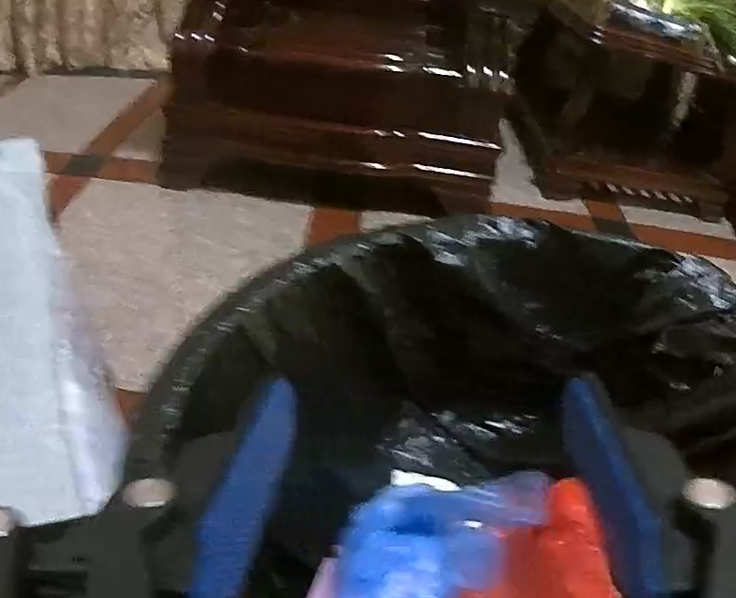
- Which one's nearer, pixel [577, 114] or pixel [213, 595]?
- Comparing pixel [577, 114] and pixel [213, 595], the smaller distance from the camera belongs to pixel [213, 595].
- the camera and pixel [648, 466] less than 45 mm apart? Write 1 for yes and 0 for no.
- 0
- What is the distance between the camera and pixel [486, 422]?
- Looking through the camera, pixel [486, 422] is about 385 mm away.
- Find the depth of pixel [627, 518].
- The camera is separated from pixel [627, 518] by 79 mm.
- So how far away from us is pixel [13, 64] in this picture?
- Measured from the camera, pixel [13, 64] is 1847 mm away.
- Calculate the distance from pixel [208, 127] to pixel [648, 466].
- The 3D distance between pixel [208, 127] and pixel [648, 466] comes to 1253 mm.
- Estimate the camera's range to pixel [208, 127].
- Pixel [208, 127] appears at a camera distance of 1195 mm.
